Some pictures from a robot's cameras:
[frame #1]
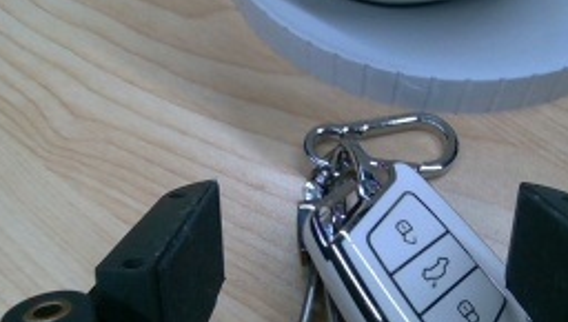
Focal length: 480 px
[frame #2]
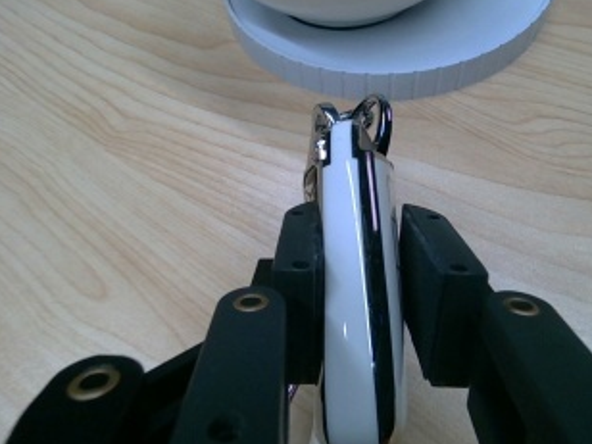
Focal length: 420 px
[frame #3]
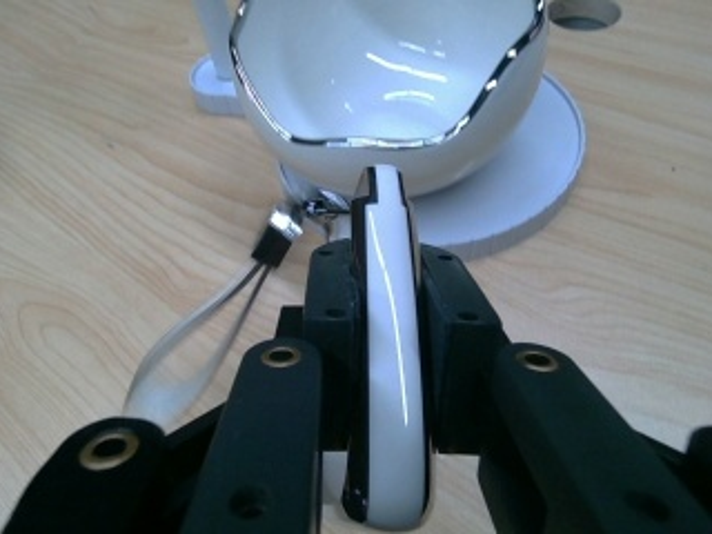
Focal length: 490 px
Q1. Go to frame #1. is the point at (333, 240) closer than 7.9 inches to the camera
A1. yes

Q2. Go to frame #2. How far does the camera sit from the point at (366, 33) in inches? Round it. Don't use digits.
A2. seven inches

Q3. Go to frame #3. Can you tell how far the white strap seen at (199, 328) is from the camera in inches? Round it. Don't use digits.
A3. nine inches

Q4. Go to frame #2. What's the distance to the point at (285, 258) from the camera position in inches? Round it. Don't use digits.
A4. three inches

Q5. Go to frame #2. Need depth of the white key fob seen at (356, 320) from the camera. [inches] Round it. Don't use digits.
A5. three inches

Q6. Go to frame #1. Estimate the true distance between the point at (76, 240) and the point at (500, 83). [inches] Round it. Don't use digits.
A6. five inches

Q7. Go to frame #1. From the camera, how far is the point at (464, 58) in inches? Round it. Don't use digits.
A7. six inches

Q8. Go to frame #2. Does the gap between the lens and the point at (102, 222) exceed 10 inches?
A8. no

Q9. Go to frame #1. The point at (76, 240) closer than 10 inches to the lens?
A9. yes

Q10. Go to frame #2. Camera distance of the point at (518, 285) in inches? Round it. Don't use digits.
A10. five inches

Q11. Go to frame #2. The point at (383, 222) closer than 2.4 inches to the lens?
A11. no

